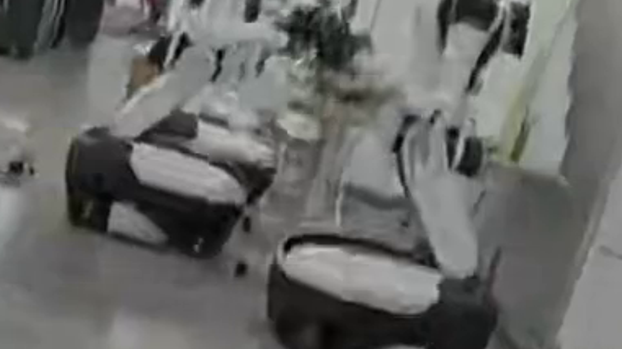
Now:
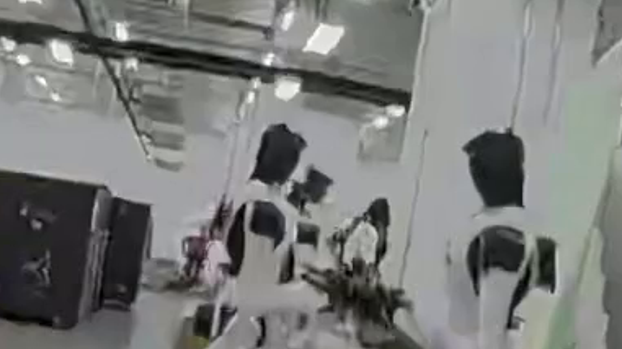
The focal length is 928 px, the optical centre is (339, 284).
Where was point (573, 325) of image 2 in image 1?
[535, 100]
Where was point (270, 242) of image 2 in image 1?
out of view
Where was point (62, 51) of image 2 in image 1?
out of view
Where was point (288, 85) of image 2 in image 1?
out of view
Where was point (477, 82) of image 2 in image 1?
out of view
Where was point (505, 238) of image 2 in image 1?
out of view
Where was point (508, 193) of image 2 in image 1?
out of view
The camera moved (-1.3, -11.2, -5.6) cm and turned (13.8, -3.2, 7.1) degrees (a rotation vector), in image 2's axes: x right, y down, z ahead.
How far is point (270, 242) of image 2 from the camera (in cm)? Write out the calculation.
Match in image 1: out of view, so can't triangulate
Estimated depth: about 351.4 cm
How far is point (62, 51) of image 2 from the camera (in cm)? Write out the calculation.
Match in image 1: out of view, so can't triangulate
Estimated depth: about 766.2 cm
